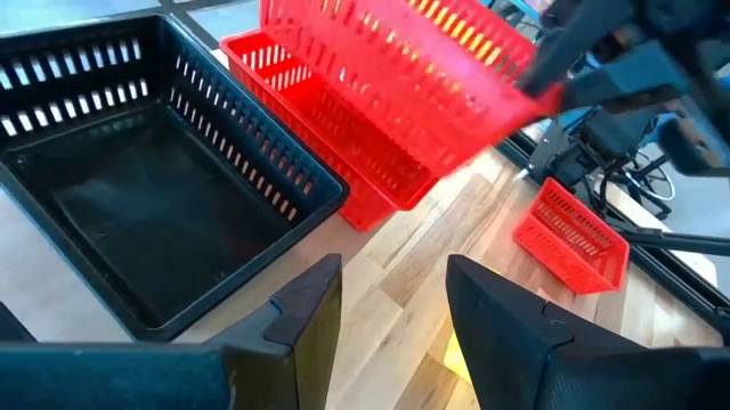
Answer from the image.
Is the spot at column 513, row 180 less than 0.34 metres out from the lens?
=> no
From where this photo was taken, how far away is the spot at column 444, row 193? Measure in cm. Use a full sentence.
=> The distance from the camera to the spot at column 444, row 193 is 53.6 centimetres.
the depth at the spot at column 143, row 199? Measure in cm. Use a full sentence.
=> Looking through the camera, the spot at column 143, row 199 is about 20.4 centimetres away.
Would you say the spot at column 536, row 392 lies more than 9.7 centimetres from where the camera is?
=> no
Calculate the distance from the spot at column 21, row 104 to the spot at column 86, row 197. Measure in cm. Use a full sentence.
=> From the spot at column 21, row 104 to the spot at column 86, row 197 it is 5.3 centimetres.
